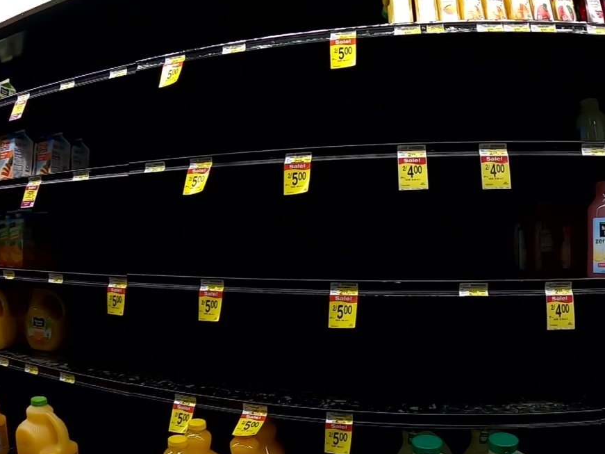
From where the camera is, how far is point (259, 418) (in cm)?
136

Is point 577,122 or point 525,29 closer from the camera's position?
point 525,29

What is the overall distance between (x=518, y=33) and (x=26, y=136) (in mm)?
2187

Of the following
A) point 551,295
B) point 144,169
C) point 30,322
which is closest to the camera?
point 551,295

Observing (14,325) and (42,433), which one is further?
(14,325)

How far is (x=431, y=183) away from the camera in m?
1.69

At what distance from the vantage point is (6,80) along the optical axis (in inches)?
84.8

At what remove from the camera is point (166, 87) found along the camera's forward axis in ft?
5.94

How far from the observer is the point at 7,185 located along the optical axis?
1.93 meters

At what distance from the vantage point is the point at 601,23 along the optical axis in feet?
4.74

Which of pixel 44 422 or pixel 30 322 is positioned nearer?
pixel 44 422

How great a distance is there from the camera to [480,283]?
127 centimetres

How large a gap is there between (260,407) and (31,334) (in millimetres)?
1241

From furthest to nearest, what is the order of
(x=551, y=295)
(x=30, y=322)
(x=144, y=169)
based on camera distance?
1. (x=30, y=322)
2. (x=144, y=169)
3. (x=551, y=295)

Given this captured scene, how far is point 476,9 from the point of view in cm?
156

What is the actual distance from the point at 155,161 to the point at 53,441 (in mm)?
1082

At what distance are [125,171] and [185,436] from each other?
946mm

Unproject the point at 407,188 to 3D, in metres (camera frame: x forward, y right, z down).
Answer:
(1.31, 0.31, -0.11)

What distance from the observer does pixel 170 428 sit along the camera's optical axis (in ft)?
4.58

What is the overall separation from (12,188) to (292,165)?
4.42ft

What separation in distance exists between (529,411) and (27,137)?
242cm

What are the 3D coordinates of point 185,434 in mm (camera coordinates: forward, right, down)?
(1422, -380, 675)

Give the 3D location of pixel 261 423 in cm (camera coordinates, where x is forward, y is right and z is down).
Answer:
(134, -13, 60)
